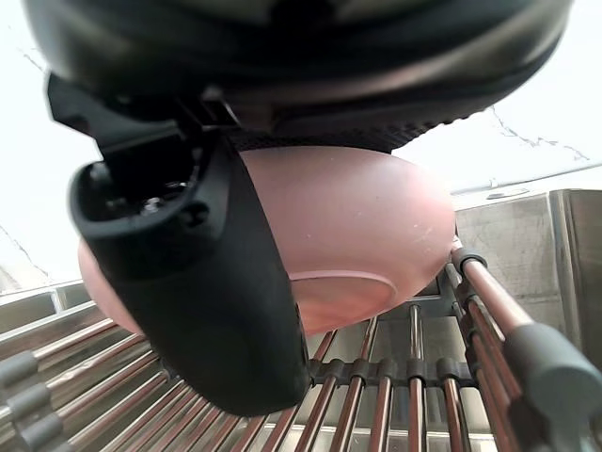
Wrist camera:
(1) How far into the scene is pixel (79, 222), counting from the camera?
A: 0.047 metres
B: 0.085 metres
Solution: A
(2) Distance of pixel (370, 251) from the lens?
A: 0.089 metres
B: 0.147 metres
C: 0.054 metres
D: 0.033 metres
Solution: A
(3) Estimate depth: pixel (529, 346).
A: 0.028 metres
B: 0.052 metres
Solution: B
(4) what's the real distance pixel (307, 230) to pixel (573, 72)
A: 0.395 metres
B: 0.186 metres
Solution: A
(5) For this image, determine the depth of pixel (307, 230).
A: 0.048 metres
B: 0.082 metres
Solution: B
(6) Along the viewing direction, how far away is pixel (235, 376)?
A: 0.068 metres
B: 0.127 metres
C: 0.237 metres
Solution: A
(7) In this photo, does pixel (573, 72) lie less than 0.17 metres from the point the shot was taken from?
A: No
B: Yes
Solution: A
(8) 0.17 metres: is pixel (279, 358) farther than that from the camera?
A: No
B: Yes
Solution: A
